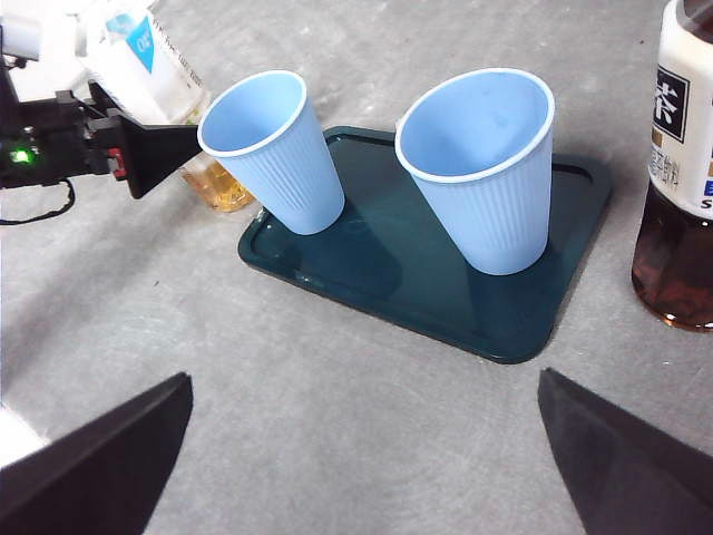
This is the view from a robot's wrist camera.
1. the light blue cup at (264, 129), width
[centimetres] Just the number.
7.0
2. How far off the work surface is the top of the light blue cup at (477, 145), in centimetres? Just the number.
11.0
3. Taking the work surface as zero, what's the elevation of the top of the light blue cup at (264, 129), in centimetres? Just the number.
10.9
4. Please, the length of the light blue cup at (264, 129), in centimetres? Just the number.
11.8
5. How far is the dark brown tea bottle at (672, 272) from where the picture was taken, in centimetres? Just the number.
23.8
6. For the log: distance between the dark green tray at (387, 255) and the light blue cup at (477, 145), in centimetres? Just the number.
10.4
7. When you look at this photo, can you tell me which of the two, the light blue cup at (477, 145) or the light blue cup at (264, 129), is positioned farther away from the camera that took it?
light blue cup at (264, 129)
